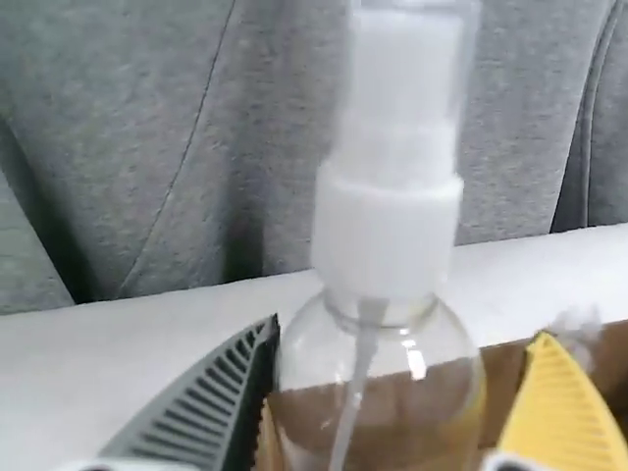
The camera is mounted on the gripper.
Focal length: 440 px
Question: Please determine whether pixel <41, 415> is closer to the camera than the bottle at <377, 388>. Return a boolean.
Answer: False

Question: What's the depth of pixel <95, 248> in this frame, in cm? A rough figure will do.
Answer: About 24 cm from the camera.

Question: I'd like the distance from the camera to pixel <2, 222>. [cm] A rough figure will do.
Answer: Around 21 cm.

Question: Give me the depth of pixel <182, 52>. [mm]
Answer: It's roughly 184 mm from the lens.

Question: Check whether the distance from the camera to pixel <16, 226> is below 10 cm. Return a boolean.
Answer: False

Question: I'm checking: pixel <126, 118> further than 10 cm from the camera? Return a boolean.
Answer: True

